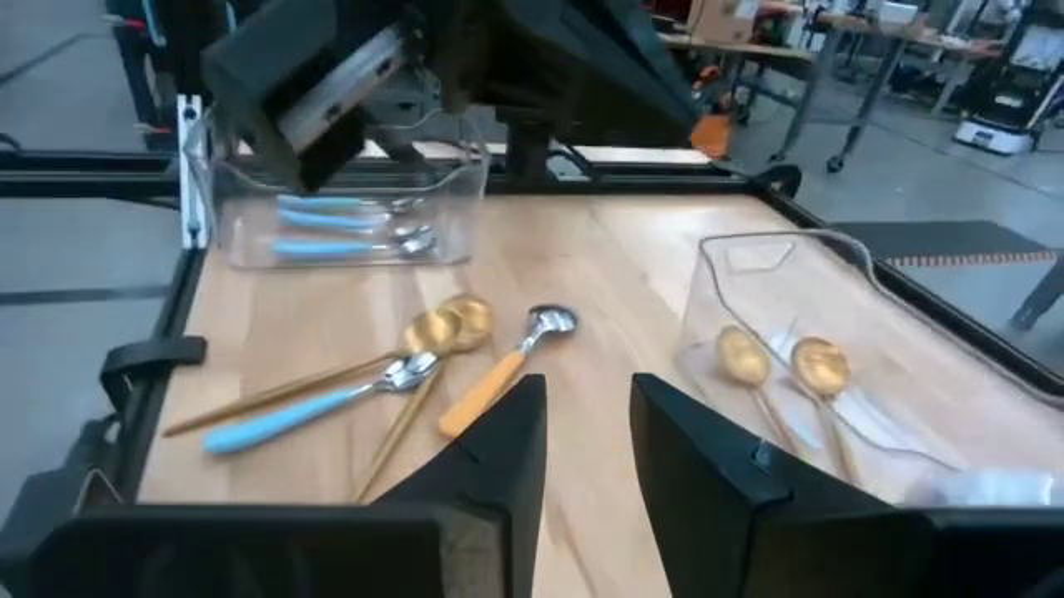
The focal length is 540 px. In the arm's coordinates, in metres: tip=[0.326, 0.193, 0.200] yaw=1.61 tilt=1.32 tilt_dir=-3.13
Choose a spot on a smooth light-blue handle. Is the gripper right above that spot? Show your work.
Smooth light-blue handle: at (238, 437)
Spot straight below the gripper: below the image
Error right in the image ≈ -0.172 m
Error up in the image ≈ 0.138 m
Image right, in the arm's axes = (cos(yaw), sin(yaw)) = (cos(1.61), sin(1.61)) = (-0.039, 0.999)
Image up, in the arm's axes = (-sin(yaw), cos(yaw)) = (-0.999, -0.039)
Move = error right × image right + error up × image up = -0.172 × (-0.039, 0.999) + 0.138 × (-0.999, -0.039) = (-0.131, -0.177) m
Goal = tip + move = (0.326, 0.193) + (-0.131, -0.177) = (0.195, 0.016) m
Length of the move = √((-0.131)² + (-0.177)²) = 0.220 m
Lined up (within 0.02 m)? 0.220 ≥ 0.02, so no
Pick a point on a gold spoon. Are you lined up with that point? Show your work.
Gold spoon: at (743, 359)
Spot straight below the gripper: below the image
Error right in the image ≈ 0.185 m
Error up in the image ≈ 0.261 m
Image right, in the arm's axes = (cos(yaw), sin(yaw)) = (cos(1.61), sin(1.61)) = (-0.039, 0.999)
Image up, in the arm's axes = (-sin(yaw), cos(yaw)) = (-0.999, -0.039)
Move = error right × image right + error up × image up = 0.185 × (-0.039, 0.999) + 0.261 × (-0.999, -0.039) = (-0.268, 0.175) m
Goal = tip + move = (0.326, 0.193) + (-0.268, 0.175) = (0.058, 0.368) m
Length of the move = √((-0.268)² + 0.175²) = 0.320 m
Lined up (within 0.02 m)? 0.320 ≥ 0.02, so no
